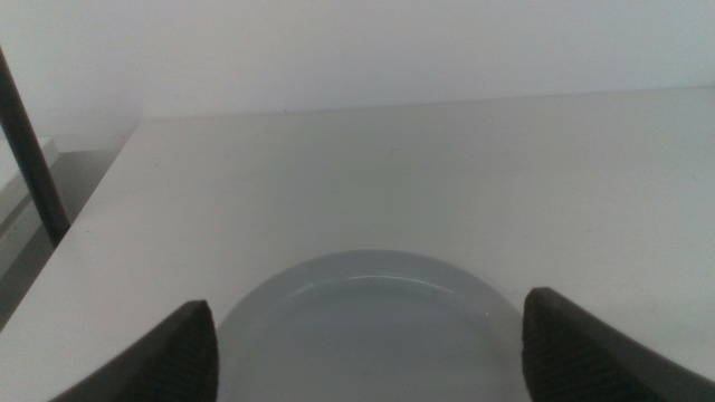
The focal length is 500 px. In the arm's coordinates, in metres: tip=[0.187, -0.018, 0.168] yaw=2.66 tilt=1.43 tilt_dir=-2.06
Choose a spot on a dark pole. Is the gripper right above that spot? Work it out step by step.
Dark pole: pixel (28, 146)
Spot straight below the gripper: below the image
Error right in the image ≈ -0.259 m
Error up in the image ≈ 0.282 m
Image right, in the arm's axes = (cos(yaw), sin(yaw)) = (cos(2.66), sin(2.66)) = (-0.886, 0.463)
Image up, in the arm's axes = (-sin(yaw), cos(yaw)) = (-0.463, -0.886)
Move = error right * image right + error up * image up = -0.259 * (-0.886, 0.463) + 0.282 * (-0.463, -0.886) = (0.099, -0.370) m
New position = tip + move = (0.187, -0.018) + (0.099, -0.370) = (0.286, -0.388) m
Length of the move = sqrt(0.099^2 + (-0.370)^2) = 0.383 m
Lined up (within 0.02 m)? 0.383 >= 0.02, so no
